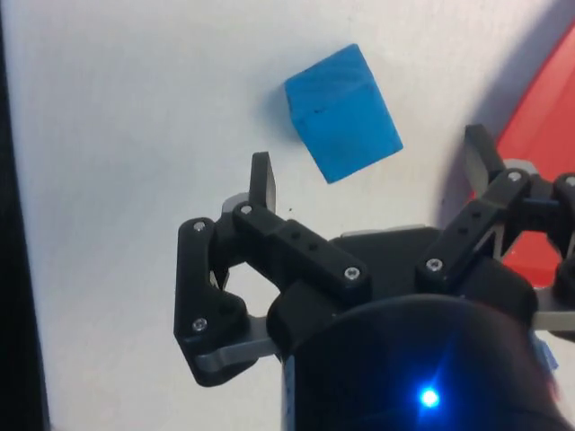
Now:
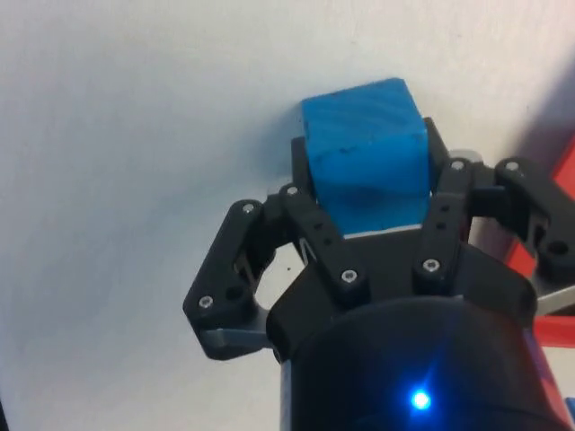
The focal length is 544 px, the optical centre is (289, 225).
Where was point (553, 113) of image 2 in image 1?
[507, 82]
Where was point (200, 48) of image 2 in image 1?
[230, 18]
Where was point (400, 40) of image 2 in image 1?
[386, 18]
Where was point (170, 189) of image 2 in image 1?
[197, 136]
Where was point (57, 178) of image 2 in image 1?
[106, 122]
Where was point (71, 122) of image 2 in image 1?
[123, 75]
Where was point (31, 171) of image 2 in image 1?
[87, 116]
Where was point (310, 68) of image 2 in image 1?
[315, 38]
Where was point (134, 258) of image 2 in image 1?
[163, 194]
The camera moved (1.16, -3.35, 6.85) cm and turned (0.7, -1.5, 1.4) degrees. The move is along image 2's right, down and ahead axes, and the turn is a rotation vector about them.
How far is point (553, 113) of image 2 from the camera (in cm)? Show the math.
Match in image 1: (507, 82)
Lens distortion: small
With the camera's turn undone = (507, 82) rotated by (-0.7, 1.5, -1.4) degrees = (519, 82)
Parallax in x = 519 − 553 = -34 px
Pixels from centre = 519 − 289 = 230 px
Depth = (focal length × move right − pixels from centre × move ahead) ÷ parallax = (544 × 1.16 − 230 × 6.85) ÷ (-34) = (631.04 − 1575.5) ÷ (-34) = -944.46 ÷ (-34) = 27.8 cm
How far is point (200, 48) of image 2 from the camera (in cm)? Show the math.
Match in image 1: (230, 18)
Lens distortion: small
With the camera's turn undone = (230, 18) rotated by (-0.7, 1.5, -1.4) degrees = (240, 27)
Parallax in x = 240 − 200 = 40 px
Pixels from centre = 240 − 289 = -49 px
Depth = (focal length × move right − pixels from centre × move ahead) ÷ parallax = (544 × 1.16 − (-49) × 6.85) ÷ 40 = (631.04 − (-335.65)) ÷ 40 = 966.69 ÷ 40 = 24.2 cm
